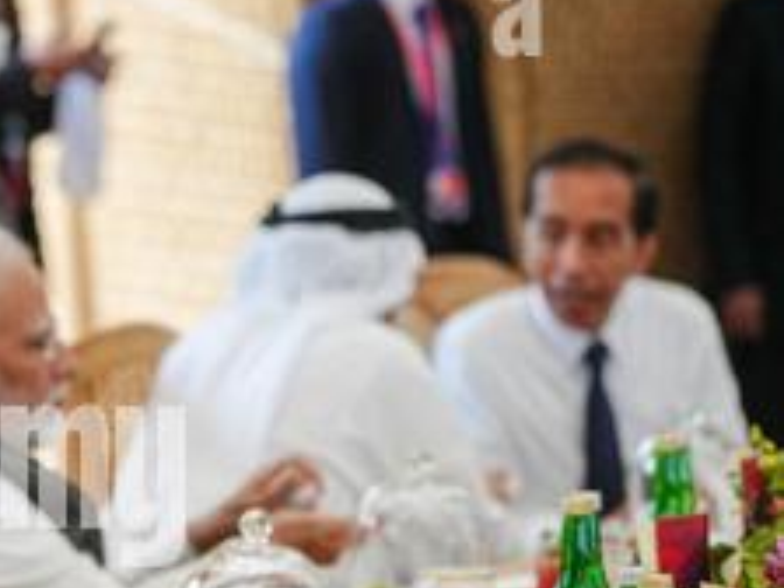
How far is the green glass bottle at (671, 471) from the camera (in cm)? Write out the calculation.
Endpoints: (664, 435), (677, 516)
Actual size ≈ 11.4 cm
Size in pixels = sqrt((677 - 664)^2 + (516 - 435)^2) = 82 px
Focal length ≈ 4940 px
Depth = focal length * actual size / size in pixels = 4940 * 11.4 / 82 = 686.8 cm
